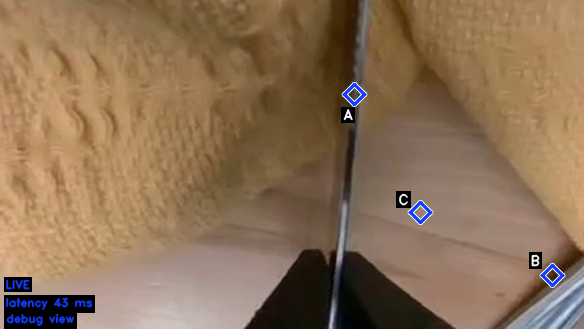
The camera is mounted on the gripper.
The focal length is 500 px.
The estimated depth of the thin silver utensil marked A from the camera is ten centimetres.
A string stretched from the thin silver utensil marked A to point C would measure three centimetres.
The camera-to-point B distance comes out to thirteen centimetres.
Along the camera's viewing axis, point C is twelve centimetres out.
